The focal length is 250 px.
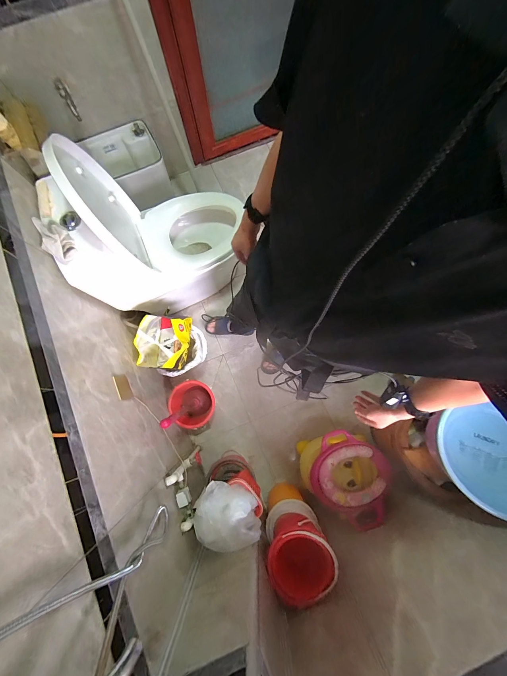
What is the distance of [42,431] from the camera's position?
53.0 cm

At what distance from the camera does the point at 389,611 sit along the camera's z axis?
0.741 m

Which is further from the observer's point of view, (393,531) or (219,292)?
(219,292)

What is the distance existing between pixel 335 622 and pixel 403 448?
1.941 ft

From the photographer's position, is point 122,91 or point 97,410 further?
point 122,91

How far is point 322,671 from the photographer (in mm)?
635

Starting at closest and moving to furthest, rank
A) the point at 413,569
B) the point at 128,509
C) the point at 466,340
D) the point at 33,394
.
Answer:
the point at 466,340 < the point at 33,394 < the point at 128,509 < the point at 413,569

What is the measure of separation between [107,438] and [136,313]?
25.57 inches

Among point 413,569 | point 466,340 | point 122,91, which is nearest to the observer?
point 466,340

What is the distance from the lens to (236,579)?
783 mm

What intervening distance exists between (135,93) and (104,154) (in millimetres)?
311

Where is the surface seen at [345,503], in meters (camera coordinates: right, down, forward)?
(0.395, 0.707, 1.085)

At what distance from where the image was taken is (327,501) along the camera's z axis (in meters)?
1.101

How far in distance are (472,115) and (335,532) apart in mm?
1336

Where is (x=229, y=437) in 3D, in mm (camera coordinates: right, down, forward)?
(-129, 536, 1360)

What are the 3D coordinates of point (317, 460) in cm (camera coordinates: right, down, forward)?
(28.9, 54.9, 114.1)

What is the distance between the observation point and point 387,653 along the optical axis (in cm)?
64.1

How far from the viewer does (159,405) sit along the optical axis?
1161 mm

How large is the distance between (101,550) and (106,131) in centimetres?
168.6

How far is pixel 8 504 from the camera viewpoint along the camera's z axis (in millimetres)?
422

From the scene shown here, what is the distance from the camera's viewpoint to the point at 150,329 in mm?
1145

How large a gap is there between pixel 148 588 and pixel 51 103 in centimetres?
199.1

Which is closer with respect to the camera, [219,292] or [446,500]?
[446,500]
